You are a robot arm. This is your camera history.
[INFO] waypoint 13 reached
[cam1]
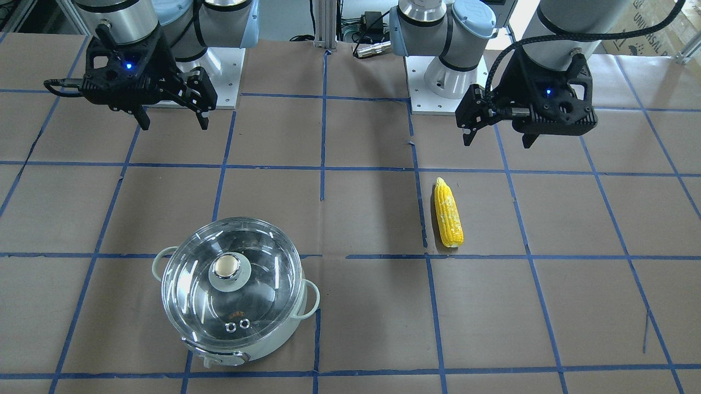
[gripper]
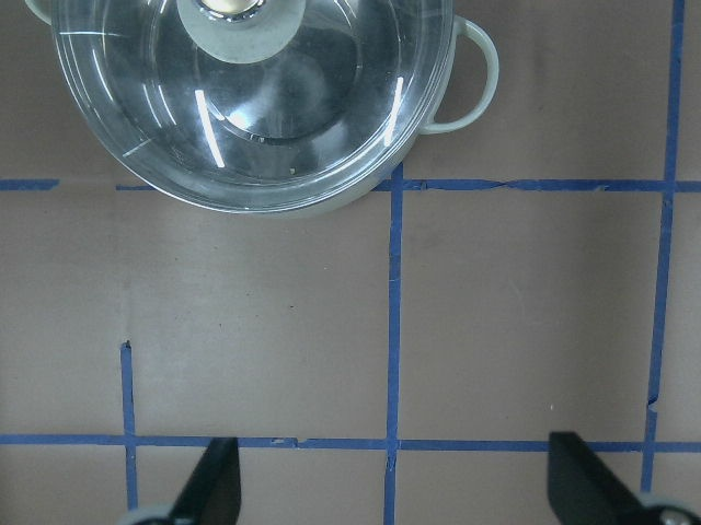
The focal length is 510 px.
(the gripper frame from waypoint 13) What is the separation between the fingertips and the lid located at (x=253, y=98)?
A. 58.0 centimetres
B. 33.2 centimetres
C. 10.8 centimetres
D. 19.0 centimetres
B
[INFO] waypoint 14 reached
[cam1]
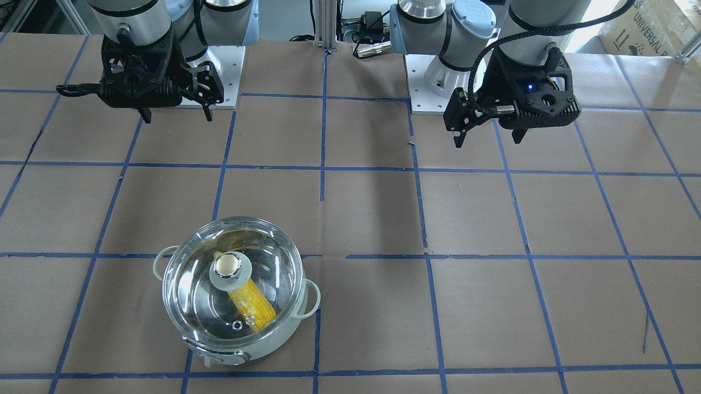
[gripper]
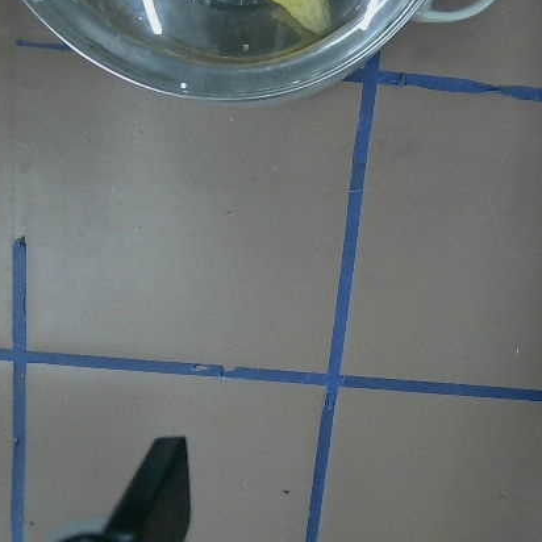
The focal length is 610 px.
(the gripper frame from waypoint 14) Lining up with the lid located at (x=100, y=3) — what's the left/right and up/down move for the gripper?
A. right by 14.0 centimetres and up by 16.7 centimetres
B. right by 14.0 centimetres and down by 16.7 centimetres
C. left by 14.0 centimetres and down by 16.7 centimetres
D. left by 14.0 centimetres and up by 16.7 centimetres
D
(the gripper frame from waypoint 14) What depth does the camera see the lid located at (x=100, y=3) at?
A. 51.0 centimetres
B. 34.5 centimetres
B
